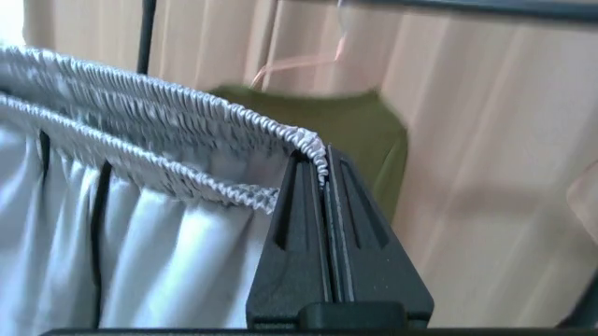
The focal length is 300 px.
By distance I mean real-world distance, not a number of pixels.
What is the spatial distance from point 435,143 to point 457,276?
253 millimetres

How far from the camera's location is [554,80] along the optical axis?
435 mm

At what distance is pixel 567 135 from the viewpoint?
1.452 feet

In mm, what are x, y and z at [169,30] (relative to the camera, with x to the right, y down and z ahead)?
(-286, -313, 673)

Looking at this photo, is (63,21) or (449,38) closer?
(449,38)

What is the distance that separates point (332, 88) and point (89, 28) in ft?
2.210

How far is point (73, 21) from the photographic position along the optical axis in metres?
0.790

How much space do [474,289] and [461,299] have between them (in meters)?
0.031

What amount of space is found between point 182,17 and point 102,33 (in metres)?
0.265

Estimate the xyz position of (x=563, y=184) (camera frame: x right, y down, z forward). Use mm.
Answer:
(407, 21, 460)

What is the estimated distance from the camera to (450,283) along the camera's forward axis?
0.566 meters

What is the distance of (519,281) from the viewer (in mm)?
517

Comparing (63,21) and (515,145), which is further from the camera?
(63,21)

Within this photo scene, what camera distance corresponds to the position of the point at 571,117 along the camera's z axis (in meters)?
0.436

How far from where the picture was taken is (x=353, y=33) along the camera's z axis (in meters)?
0.531

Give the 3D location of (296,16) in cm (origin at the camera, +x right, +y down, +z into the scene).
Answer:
(-0.2, -28.5, 55.9)

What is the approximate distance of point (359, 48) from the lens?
534 mm

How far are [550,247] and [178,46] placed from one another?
80.8 cm

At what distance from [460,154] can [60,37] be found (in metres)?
1.039

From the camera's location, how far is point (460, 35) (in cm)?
47.1

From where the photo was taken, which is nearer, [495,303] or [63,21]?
[495,303]
